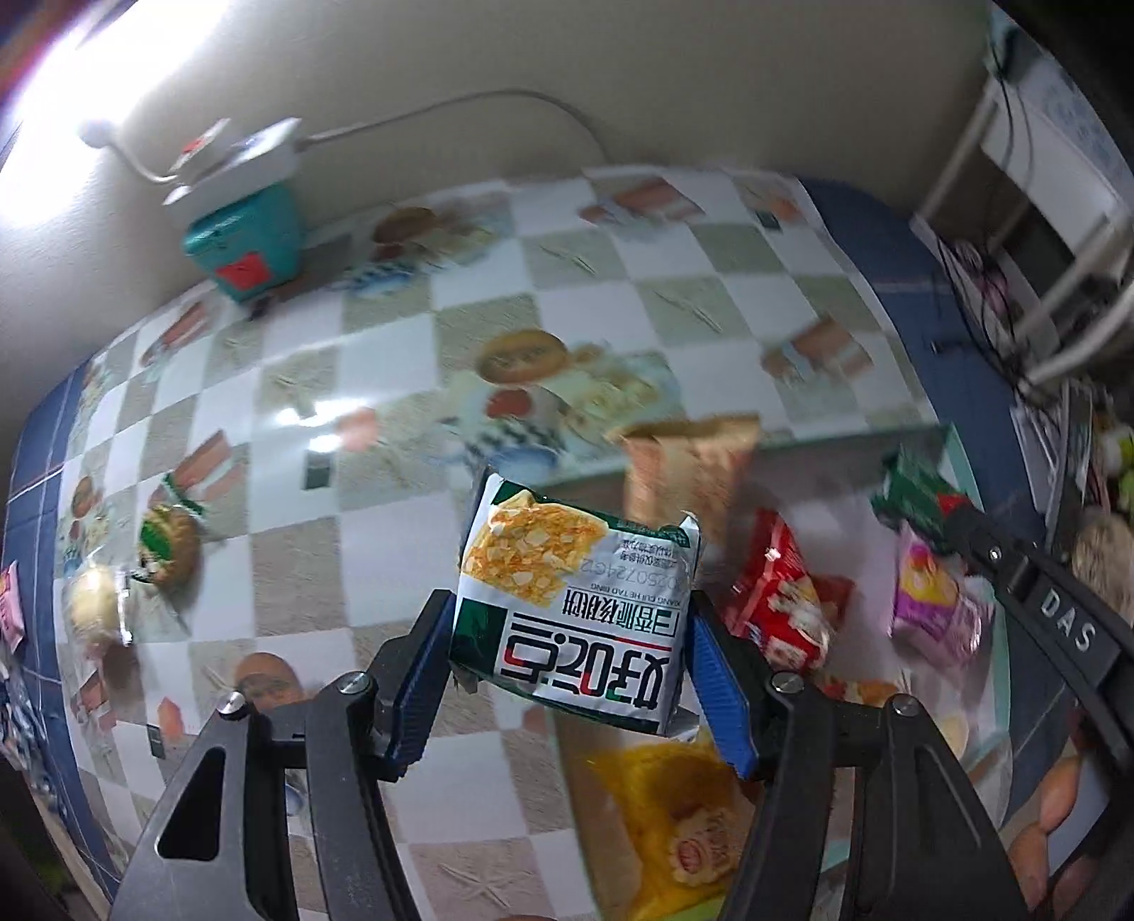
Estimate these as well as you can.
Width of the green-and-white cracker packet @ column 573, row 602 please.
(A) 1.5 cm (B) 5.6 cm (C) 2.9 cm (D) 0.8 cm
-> (B)
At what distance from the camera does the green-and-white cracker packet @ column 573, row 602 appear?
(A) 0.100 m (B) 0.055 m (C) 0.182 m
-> (A)
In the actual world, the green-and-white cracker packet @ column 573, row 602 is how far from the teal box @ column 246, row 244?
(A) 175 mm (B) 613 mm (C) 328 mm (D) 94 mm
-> (C)
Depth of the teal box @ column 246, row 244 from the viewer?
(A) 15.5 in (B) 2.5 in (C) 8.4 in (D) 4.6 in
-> (C)
